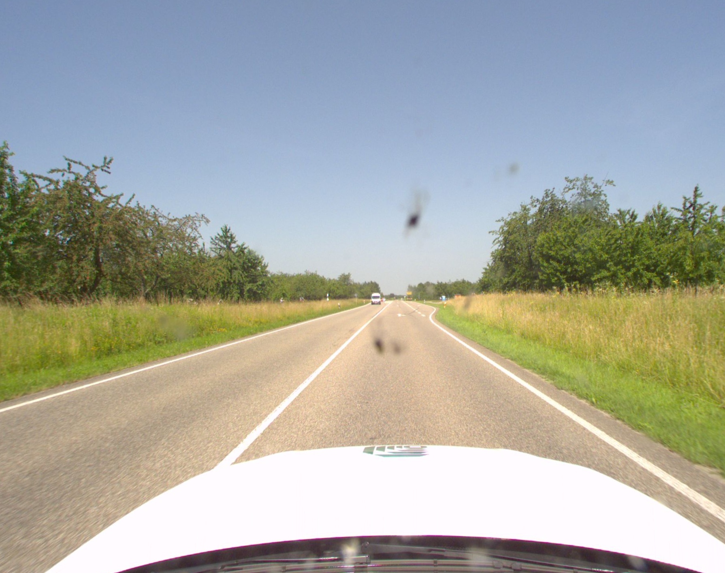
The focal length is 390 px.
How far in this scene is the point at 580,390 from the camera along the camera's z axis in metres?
5.86

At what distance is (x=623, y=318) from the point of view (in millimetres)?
10130

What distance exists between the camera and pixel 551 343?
11590mm

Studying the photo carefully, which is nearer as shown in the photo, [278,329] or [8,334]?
[8,334]

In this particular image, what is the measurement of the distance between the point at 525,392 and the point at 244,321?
20.5 m

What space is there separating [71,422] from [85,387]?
2417 millimetres

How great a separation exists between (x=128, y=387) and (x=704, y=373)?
967 cm

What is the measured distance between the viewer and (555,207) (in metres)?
37.5

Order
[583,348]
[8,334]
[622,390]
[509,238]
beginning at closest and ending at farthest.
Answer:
1. [622,390]
2. [583,348]
3. [8,334]
4. [509,238]

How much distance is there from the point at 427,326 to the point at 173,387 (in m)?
15.1

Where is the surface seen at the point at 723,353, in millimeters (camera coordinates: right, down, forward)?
(5614, 1035, 5688)

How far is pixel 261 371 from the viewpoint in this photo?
8.51 meters

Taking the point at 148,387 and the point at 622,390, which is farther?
the point at 148,387

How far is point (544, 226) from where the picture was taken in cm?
3746

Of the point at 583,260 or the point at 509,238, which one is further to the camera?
the point at 509,238

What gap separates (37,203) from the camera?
73.7 feet

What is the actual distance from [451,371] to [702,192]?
1477 inches

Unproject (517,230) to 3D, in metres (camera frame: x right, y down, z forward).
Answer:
(16.18, -5.69, 39.92)

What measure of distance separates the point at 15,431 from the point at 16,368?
556cm

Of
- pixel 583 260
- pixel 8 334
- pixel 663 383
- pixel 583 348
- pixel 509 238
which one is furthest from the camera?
pixel 509 238

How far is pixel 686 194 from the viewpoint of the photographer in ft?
105

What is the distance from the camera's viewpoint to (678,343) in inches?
273

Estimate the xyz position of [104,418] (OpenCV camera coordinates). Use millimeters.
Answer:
(-3341, 1704, 5343)
